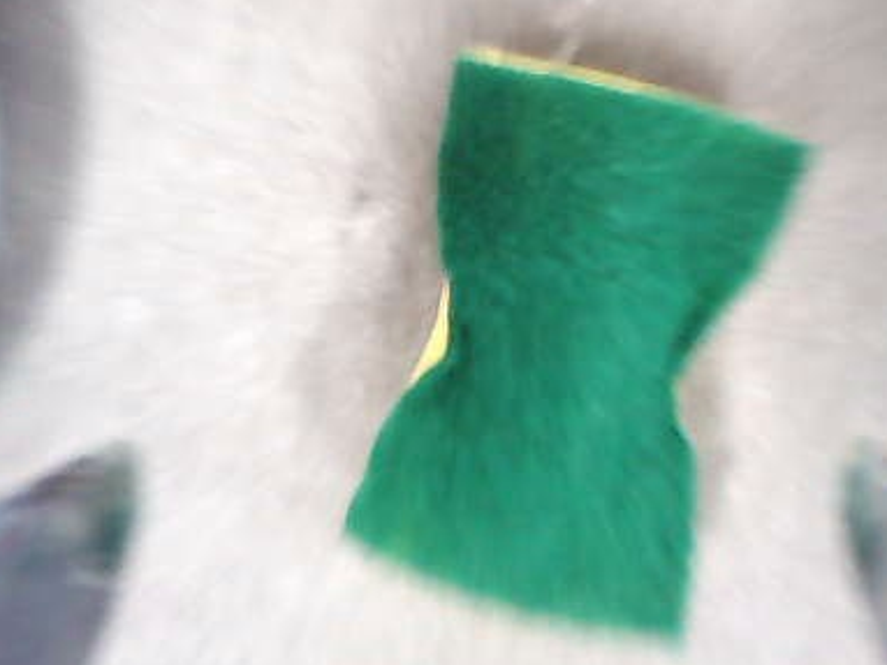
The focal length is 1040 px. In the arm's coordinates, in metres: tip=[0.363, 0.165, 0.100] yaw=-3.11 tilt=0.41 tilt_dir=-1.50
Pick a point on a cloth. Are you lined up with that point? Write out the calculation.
Cloth: at (580, 334)
Going straight down, the gripper lands at: (494, 417)
Offset right in the image ~ 0.015 m
Offset up in the image ~ 0.016 m
Image right, in the arm's axes = (cos(yaw), sin(yaw)) = (cos(-3.11), sin(-3.11)) = (-1.000, -0.032)
Image up, in the arm's axes = (-sin(yaw), cos(yaw)) = (0.032, -1.000)
Move = offset right * image right + offset up * image up = 0.015 * (-1.000, -0.032) + 0.016 * (0.032, -1.000) = (-0.014, -0.016) m
New position = tip + move = (0.363, 0.165) + (-0.014, -0.016) = (0.349, 0.149) m
Length of the move = sqrt((-0.014)**2 + (-0.016)**2) = 0.021 m
Lined up (within 0.02 m)? 0.021 >= 0.02, so no
